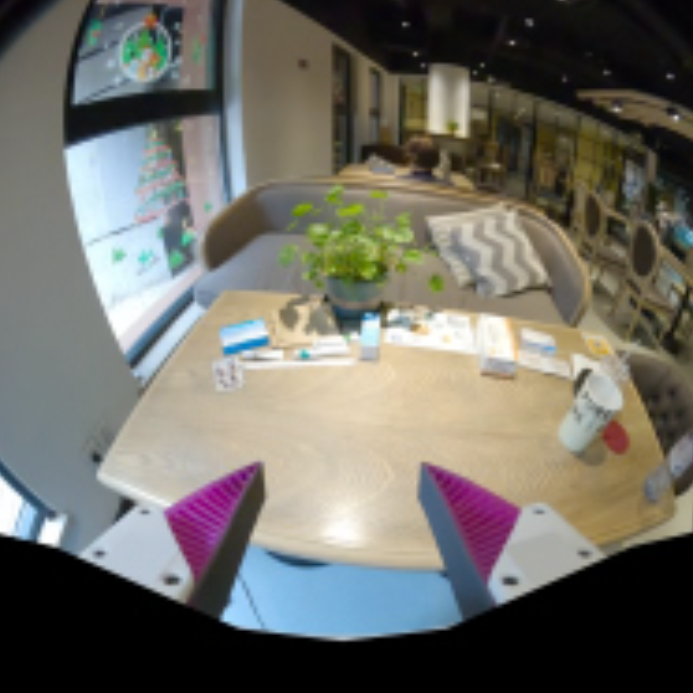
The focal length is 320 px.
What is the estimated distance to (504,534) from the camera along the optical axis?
83 millimetres

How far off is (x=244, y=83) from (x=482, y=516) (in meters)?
2.131

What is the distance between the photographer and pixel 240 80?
51.45 inches

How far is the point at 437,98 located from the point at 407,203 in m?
3.999

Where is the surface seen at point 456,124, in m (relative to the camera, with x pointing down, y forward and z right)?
(-3.414, 3.933, 1.700)

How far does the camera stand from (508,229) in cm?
133.1

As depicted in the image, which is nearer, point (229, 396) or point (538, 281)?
point (229, 396)

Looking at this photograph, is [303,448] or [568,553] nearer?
[568,553]

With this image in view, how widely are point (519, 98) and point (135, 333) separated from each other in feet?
22.252

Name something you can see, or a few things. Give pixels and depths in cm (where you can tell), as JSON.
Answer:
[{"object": "white upright bottle", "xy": [594, 407], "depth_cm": 41.2}, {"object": "grey sofa", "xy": [415, 285], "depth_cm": 136.6}, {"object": "window", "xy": [143, 135]}, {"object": "wooden table", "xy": [355, 452], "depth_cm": 50.4}, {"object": "potted plant", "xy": [359, 258], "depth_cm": 65.3}]

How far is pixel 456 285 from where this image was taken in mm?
1390

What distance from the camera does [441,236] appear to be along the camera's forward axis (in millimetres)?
1470

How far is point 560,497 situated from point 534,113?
6661 millimetres

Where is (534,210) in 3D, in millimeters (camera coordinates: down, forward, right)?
(-741, 1444, 1028)

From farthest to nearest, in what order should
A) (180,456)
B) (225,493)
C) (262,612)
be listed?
(262,612) > (180,456) > (225,493)

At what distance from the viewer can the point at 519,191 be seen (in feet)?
16.935

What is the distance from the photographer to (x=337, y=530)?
0.400 meters

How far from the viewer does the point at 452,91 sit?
143.13 inches
